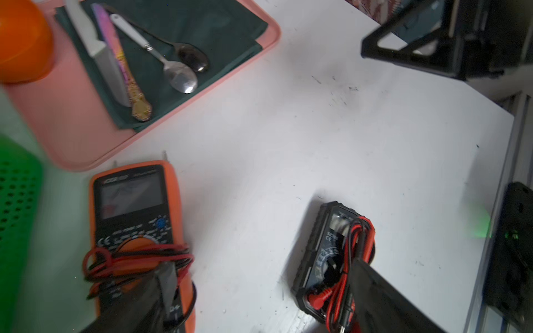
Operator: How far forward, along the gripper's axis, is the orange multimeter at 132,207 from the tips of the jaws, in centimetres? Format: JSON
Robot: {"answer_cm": 8.5}
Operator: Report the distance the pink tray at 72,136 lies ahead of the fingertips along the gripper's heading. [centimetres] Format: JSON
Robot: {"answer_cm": 16.3}
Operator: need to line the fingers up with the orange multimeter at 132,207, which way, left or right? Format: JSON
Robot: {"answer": "left"}
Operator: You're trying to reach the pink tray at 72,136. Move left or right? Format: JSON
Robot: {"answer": "left"}
